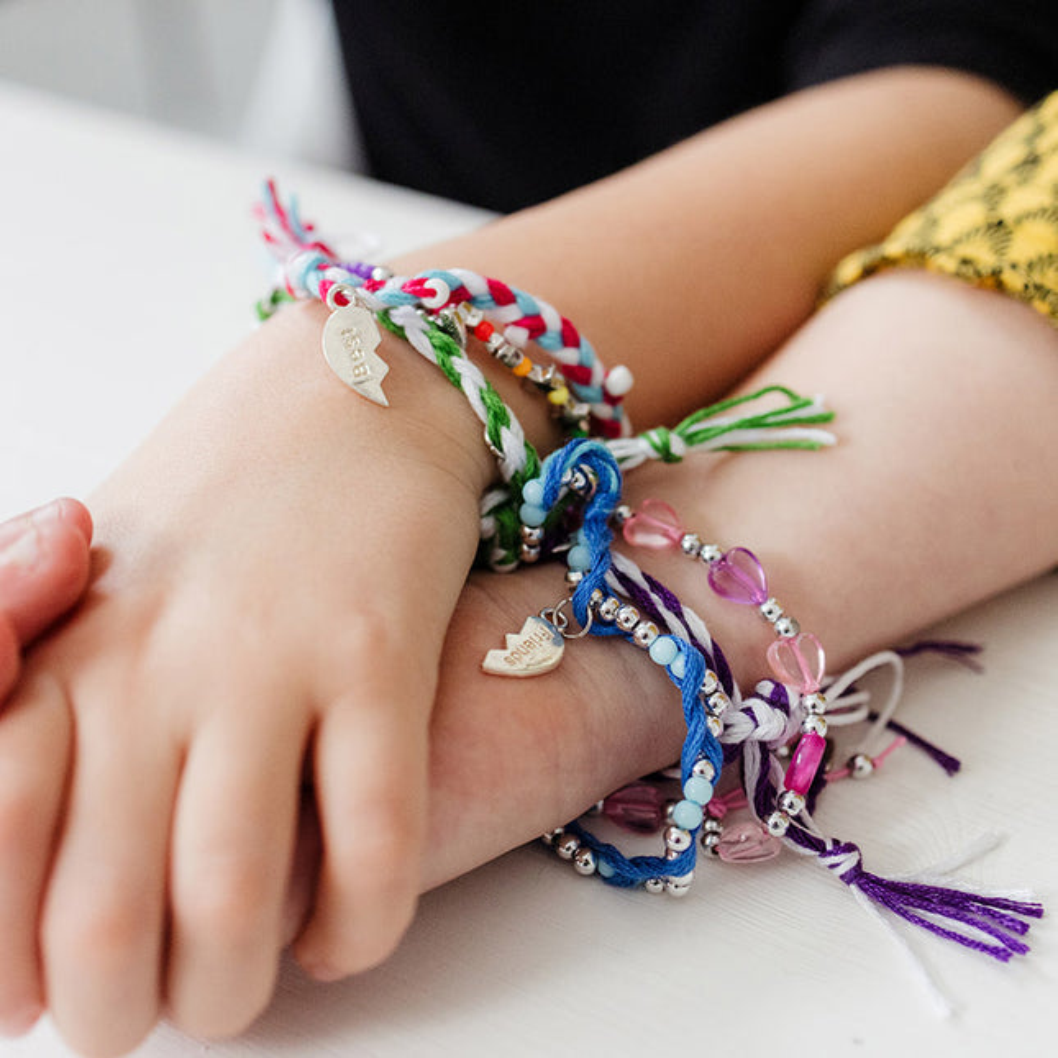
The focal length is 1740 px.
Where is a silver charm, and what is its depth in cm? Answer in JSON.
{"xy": [355, 346], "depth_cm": 31.0}
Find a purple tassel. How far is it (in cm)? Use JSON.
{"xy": [911, 894], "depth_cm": 28.9}
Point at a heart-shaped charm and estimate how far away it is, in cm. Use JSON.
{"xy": [527, 650], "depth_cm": 29.4}
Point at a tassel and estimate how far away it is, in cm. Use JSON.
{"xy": [732, 430], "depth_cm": 34.6}
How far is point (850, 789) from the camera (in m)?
0.312
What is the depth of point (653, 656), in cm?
29.6
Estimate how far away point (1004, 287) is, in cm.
35.8
